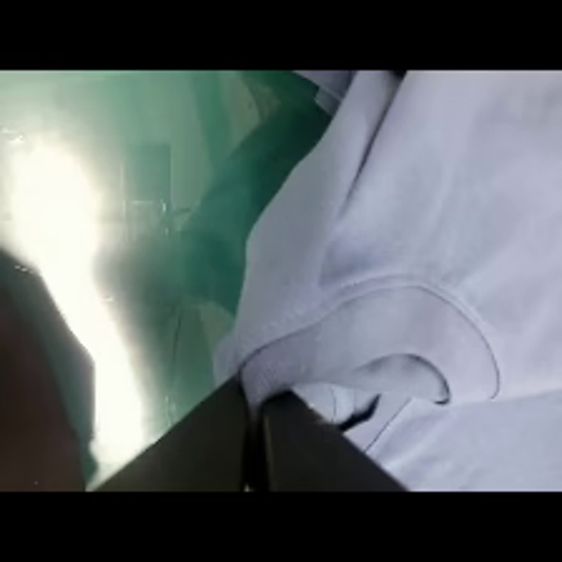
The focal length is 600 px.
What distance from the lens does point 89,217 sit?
28.1 cm

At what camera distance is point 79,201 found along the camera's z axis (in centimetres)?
27.9

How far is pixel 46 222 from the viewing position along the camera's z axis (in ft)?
0.916

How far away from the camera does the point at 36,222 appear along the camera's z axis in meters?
0.279

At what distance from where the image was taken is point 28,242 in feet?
0.917

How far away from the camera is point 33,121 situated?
270 millimetres

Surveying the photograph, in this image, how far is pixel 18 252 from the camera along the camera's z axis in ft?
0.917
